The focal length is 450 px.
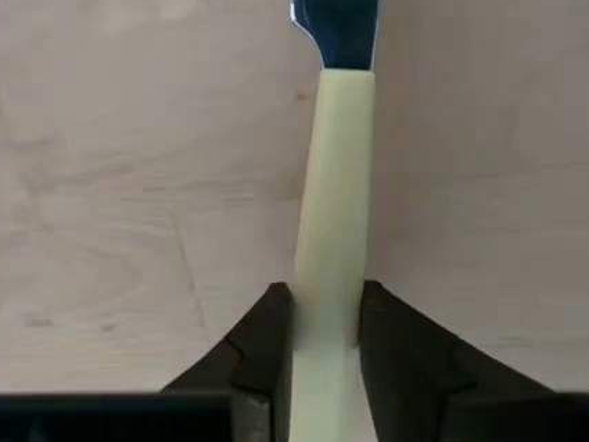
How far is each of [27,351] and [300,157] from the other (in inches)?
4.98

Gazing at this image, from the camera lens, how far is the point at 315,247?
0.312 feet

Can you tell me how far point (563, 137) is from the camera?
0.302 feet

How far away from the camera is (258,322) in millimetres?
81

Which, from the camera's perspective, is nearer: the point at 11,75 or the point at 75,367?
the point at 11,75

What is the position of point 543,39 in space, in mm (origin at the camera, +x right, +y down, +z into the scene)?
(47, -34, 86)

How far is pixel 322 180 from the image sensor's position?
0.303ft

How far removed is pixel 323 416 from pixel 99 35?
0.341 feet

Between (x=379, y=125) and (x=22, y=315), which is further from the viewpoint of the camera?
(x=22, y=315)

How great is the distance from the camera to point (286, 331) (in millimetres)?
80

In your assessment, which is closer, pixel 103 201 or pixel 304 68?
pixel 304 68

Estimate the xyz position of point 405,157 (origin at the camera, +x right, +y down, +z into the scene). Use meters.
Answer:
(0.024, -0.014, 0.100)

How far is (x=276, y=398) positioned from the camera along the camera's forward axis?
6.2 cm

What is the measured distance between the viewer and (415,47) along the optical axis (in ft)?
0.298

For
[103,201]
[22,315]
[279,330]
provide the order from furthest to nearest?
[22,315], [103,201], [279,330]

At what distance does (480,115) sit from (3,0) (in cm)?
11.5

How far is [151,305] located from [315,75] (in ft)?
0.273

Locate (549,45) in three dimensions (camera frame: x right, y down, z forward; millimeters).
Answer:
(48, -33, 86)

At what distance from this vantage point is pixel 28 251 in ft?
0.448

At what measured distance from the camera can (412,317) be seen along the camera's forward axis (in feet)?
0.275

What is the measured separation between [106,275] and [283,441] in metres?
0.084

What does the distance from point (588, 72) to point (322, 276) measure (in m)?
0.065

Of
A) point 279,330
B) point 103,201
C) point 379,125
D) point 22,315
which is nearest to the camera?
point 279,330
